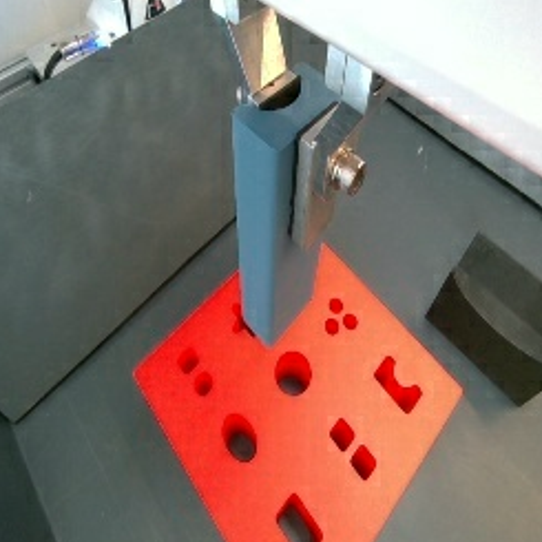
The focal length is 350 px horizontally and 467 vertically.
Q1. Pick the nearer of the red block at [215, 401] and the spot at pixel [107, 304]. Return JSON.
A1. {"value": "red block at [215, 401]"}

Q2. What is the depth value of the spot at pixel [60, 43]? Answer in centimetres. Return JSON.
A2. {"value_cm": 64.5}

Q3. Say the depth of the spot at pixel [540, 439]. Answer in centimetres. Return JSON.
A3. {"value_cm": 36.1}

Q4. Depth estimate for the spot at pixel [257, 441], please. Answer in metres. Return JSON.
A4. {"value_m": 0.312}

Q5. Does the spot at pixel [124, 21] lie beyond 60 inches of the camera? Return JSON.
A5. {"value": false}

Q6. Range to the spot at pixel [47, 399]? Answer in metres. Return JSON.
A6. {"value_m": 0.376}

